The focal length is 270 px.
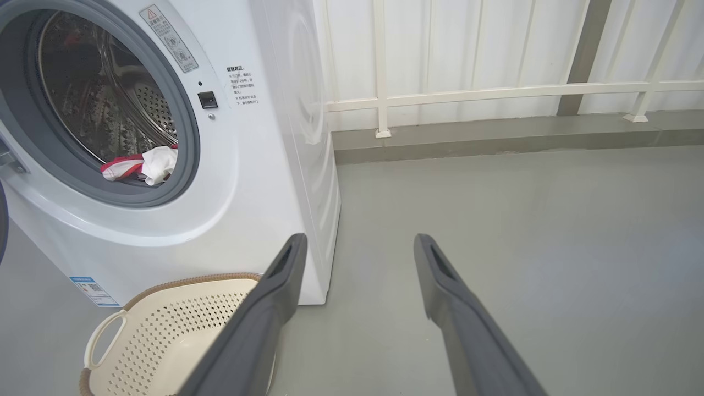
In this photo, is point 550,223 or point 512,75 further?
point 512,75

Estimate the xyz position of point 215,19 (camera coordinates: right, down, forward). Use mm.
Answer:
(-155, -228, 300)

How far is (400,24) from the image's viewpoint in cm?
110.0

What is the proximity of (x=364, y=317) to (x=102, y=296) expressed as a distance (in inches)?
24.19

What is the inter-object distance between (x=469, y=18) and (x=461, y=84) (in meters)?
0.254

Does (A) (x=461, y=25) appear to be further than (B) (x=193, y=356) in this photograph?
Yes

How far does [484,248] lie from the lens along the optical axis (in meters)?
0.698

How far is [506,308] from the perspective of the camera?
563 millimetres

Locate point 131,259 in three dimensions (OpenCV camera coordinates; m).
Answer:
(-0.435, 0.077, 0.523)

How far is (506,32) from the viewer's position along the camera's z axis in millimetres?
1129

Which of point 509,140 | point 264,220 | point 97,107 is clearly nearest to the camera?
point 264,220

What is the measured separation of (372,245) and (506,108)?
1.013 meters

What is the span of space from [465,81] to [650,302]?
3.552 feet

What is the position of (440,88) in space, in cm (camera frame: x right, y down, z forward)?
(41.4, -61.5, 126.3)

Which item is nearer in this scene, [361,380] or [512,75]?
[361,380]

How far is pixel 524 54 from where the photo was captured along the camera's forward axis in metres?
1.161

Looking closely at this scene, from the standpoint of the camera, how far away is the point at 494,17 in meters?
1.100

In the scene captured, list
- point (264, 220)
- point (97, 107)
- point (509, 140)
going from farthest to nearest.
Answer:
point (509, 140) → point (97, 107) → point (264, 220)

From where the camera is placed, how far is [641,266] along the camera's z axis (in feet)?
1.951

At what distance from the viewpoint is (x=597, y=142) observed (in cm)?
104.7

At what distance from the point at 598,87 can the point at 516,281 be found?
113.3 cm

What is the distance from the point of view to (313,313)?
0.625 m

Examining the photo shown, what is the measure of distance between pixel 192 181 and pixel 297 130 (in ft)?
0.638
